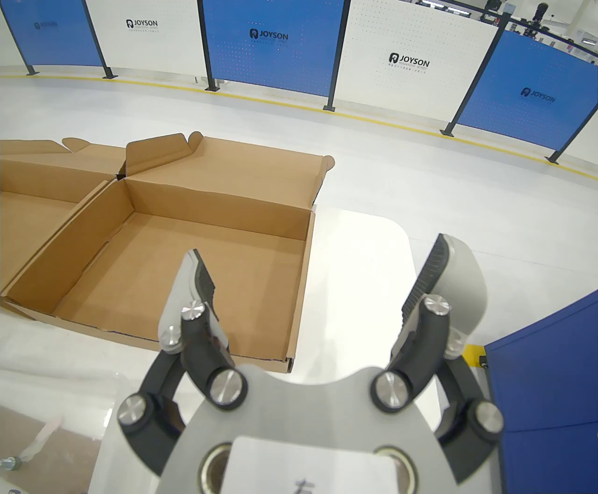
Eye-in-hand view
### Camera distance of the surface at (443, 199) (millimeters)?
1707 mm

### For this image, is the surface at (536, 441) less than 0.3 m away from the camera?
nope

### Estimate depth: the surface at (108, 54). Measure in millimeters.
2442 mm

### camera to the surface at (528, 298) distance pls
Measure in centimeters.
117.7 cm

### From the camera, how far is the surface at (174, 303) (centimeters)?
8.5 cm

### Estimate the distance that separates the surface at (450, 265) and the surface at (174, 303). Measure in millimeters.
112 mm

